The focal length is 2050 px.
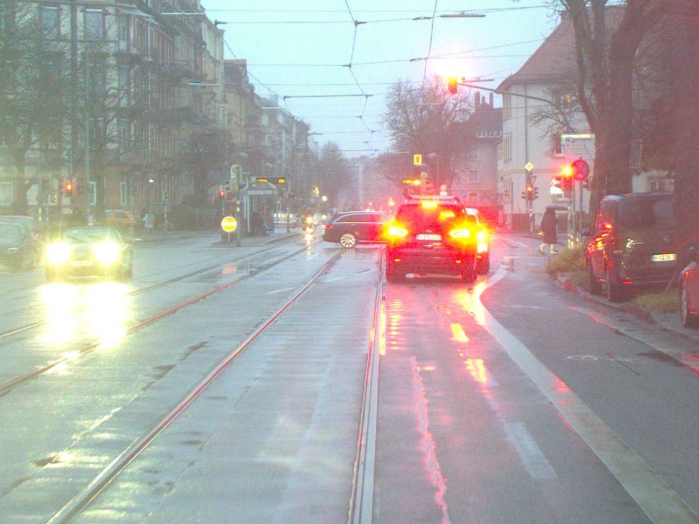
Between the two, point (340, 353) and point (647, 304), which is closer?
point (340, 353)

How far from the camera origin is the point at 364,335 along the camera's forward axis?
24092 millimetres

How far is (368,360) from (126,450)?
727 centimetres

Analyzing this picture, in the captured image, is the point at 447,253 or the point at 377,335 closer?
the point at 377,335

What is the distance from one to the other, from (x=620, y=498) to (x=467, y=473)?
1.21 meters

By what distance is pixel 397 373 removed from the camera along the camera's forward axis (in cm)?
1869

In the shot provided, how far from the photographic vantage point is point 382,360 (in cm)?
2005

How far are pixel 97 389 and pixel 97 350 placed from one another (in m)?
4.87

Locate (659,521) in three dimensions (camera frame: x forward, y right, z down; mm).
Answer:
(10069, 1523, 1266)

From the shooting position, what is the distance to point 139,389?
17.2 metres

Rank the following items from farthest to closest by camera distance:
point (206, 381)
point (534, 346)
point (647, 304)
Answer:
point (647, 304) > point (534, 346) > point (206, 381)

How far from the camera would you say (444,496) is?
10.7m

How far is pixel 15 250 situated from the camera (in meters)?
58.8

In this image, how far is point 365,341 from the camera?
2277 centimetres

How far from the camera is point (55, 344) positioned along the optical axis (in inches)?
889

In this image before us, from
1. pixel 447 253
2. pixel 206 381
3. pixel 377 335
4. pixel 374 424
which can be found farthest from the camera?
pixel 447 253

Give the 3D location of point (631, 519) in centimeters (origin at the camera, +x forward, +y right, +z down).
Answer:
(1015, 140, 127)

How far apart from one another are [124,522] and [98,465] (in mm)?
2321

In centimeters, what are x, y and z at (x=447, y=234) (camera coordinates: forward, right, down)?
(4262, 204, -57)

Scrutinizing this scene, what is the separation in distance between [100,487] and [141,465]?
106cm

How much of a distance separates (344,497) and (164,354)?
10.3 meters

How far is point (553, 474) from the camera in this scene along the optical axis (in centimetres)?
1191
